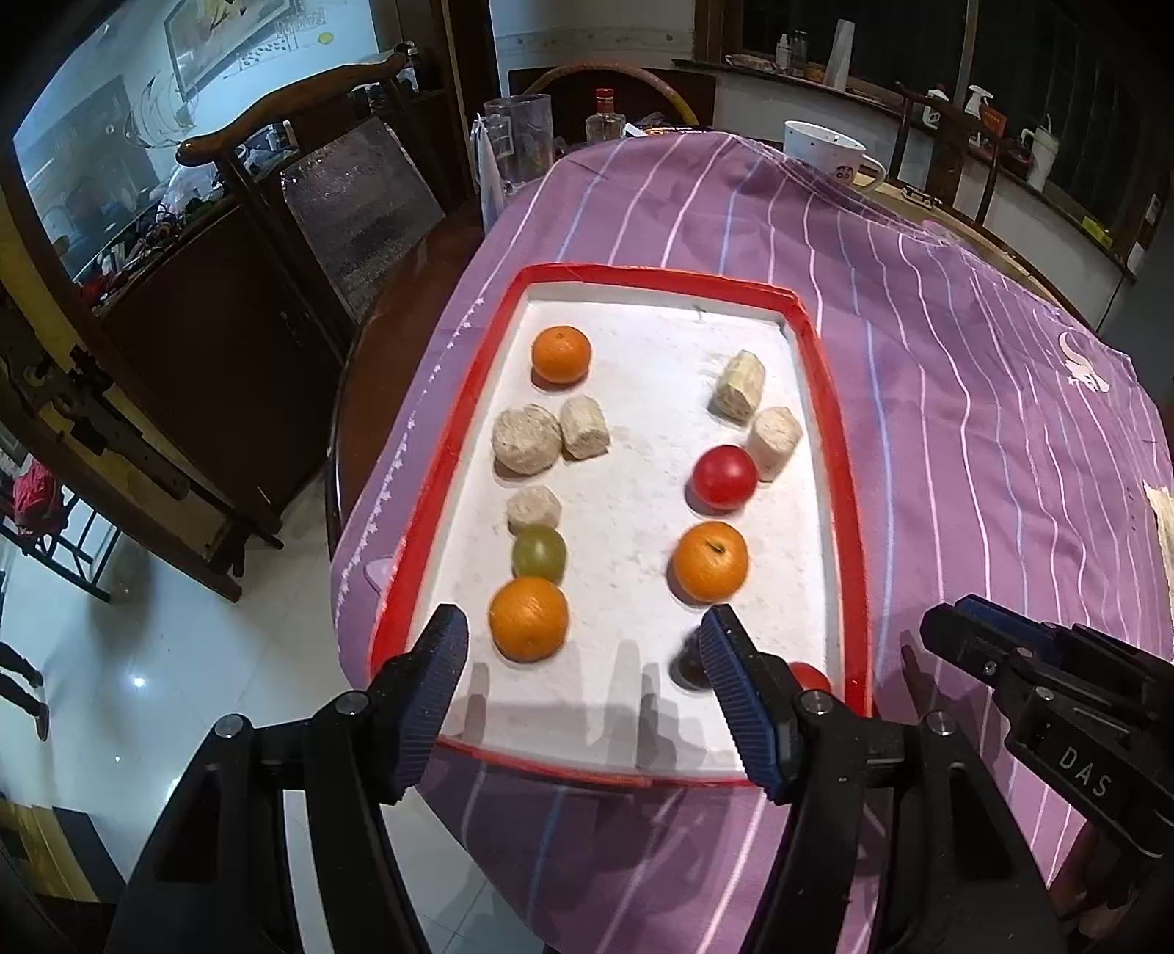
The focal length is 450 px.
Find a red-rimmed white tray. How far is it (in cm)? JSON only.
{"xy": [601, 710], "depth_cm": 17.9}
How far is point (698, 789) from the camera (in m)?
0.16
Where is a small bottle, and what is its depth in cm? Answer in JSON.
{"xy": [605, 124], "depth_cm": 49.2}
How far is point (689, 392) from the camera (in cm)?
26.4
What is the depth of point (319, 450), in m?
1.18
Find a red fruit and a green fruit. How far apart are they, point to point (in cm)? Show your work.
Red fruit: at (723, 481), depth ≈ 20.6 cm
Green fruit: at (540, 551), depth ≈ 19.5 cm
Offset across the image ≈ 9.0 cm
Depth offset = 20.6 - 19.5 = 1.1 cm
Distance = sqrt(offset across the image^2 + depth offset^2) = sqrt(9.0^2 + 1.1^2) = 9.1 cm
